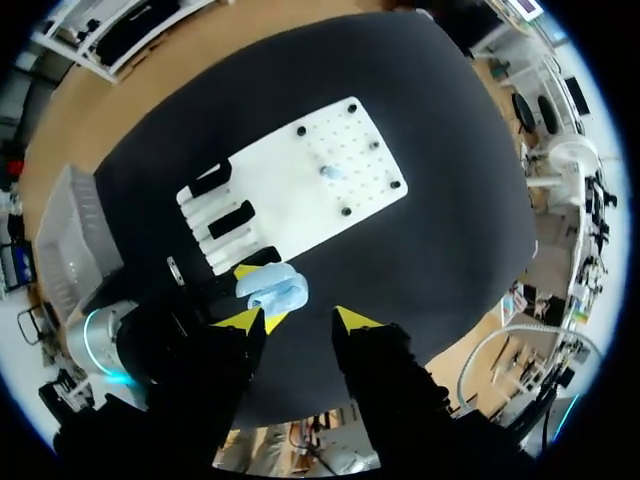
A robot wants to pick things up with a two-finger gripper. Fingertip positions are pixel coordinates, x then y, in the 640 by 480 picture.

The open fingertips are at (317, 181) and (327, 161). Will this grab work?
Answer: Yes

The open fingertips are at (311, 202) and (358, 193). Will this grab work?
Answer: No

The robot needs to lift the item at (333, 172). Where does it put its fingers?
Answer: [[324, 186], [334, 162]]

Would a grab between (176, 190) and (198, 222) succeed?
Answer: No

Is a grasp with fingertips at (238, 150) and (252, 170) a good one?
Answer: No

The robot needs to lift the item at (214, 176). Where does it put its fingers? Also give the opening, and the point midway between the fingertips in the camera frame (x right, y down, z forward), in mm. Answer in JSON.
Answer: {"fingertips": [[209, 167], [221, 193]], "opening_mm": 41, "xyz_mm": [-120, -70, 255]}

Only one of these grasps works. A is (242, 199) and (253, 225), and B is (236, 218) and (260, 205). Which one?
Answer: A

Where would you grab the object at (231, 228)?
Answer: [[227, 205], [243, 234]]

